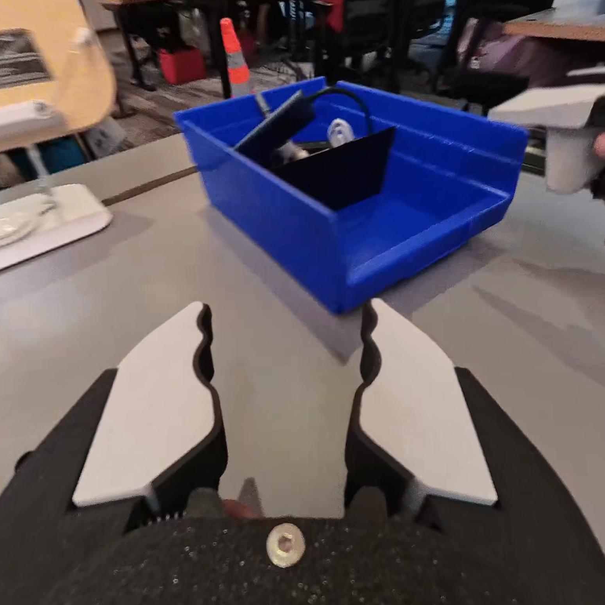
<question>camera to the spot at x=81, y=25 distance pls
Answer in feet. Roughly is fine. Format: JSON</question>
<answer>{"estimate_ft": 1}</answer>
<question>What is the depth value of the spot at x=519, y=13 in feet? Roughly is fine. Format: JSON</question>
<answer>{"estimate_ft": 5}</answer>
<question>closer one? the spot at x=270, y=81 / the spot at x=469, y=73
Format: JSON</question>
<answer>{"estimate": "spot at x=469, y=73"}</answer>
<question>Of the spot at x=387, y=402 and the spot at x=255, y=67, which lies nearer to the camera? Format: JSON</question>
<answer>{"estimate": "spot at x=387, y=402"}</answer>
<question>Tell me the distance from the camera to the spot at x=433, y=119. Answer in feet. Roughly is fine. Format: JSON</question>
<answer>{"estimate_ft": 1}</answer>
